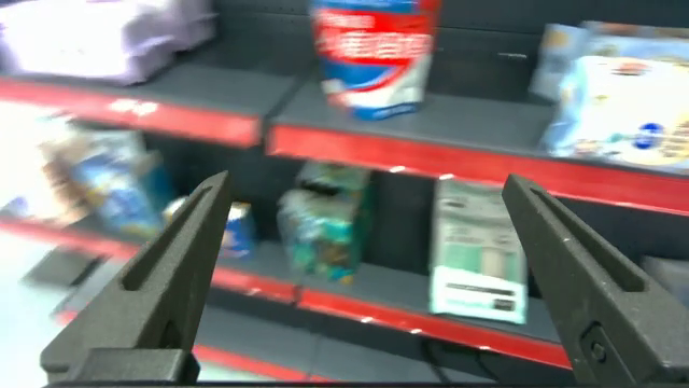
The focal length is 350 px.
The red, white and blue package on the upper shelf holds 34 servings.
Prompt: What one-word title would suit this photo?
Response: Shelves

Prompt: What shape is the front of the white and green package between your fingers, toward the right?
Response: It is roughly rectangular and taller than it is wide.

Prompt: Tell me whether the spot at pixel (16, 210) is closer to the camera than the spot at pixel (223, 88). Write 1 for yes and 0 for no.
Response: 0

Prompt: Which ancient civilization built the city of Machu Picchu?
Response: The Inca civilization built Machu Picchu.

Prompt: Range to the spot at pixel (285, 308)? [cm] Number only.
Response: 103.9

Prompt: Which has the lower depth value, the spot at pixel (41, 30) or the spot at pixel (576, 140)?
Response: spot at pixel (576, 140)

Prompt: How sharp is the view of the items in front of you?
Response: Blurry and out of focus

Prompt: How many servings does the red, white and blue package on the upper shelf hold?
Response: 34 servings

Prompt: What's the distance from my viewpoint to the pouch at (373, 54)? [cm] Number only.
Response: 43.5

